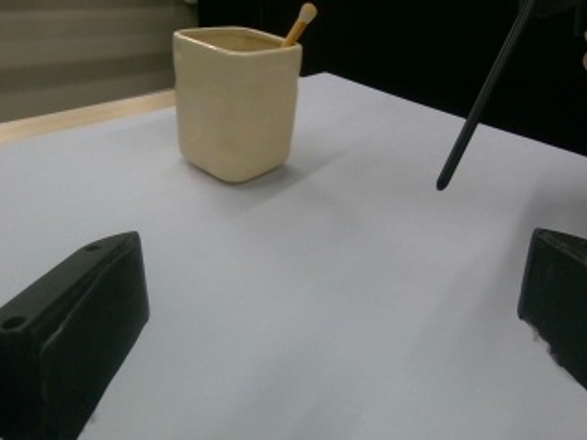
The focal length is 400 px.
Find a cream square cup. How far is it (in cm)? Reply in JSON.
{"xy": [235, 68], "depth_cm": 28.2}
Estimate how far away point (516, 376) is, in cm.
21.5
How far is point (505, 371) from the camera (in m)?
0.217
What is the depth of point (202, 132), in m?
0.322
